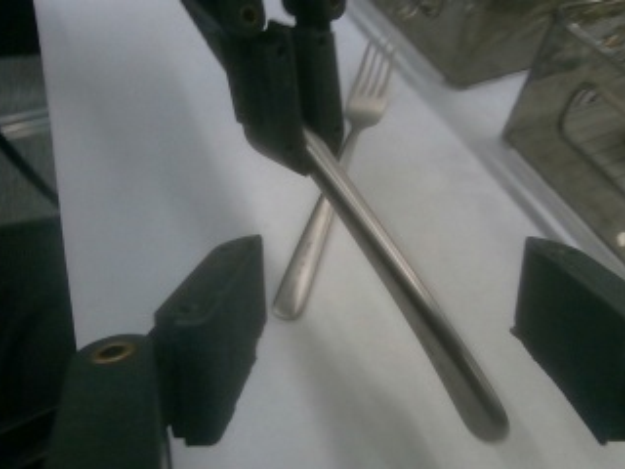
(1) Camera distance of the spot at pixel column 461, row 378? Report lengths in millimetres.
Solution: In this image, the depth of the spot at pixel column 461, row 378 is roughly 91 mm.
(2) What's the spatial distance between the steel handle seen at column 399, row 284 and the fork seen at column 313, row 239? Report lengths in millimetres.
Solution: The 3D distance between the steel handle seen at column 399, row 284 and the fork seen at column 313, row 239 comes to 90 mm.
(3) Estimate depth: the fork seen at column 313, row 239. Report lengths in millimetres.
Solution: Relative to the camera, the fork seen at column 313, row 239 sits at a depth of 205 mm.
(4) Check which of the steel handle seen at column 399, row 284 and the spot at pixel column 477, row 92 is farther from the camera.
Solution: Of the steel handle seen at column 399, row 284 and the spot at pixel column 477, row 92, the camera is farther from the spot at pixel column 477, row 92.
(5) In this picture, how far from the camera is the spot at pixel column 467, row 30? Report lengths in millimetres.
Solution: The spot at pixel column 467, row 30 has a depth from the camera of 246 mm.
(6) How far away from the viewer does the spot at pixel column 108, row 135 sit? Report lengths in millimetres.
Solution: Judging by eye, the spot at pixel column 108, row 135 is 248 mm from the camera.
